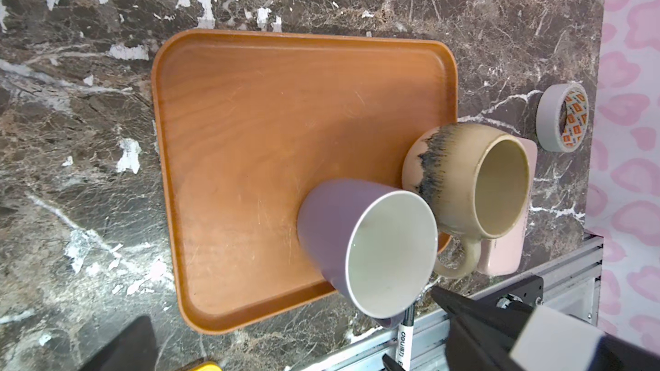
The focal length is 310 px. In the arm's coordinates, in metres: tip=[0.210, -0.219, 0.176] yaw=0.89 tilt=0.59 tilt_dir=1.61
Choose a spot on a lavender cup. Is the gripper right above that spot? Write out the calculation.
Lavender cup: pixel (387, 258)
Spot straight below the gripper: (200, 210)
Gap right in the image: about 0.141 m
Gap up in the image: about -0.044 m
Image right, in the arm's axes = (cos(yaw), sin(yaw)) = (cos(0.89), sin(0.89)) = (0.629, 0.777)
Image up, in the arm's axes = (-sin(yaw), cos(yaw)) = (-0.777, 0.629)
Move = gap right * image right + gap up * image up = 0.141 * (0.629, 0.777) + (-0.044) * (-0.777, 0.629) = (0.123, 0.082) m
Target = tip + move = (0.210, -0.219) + (0.123, 0.082) = (0.333, -0.137) m
Length of the move = sqrt(0.123^2 + 0.082^2) = 0.148 m
Lined up (within 0.02 m)? 0.148 >= 0.02, so no
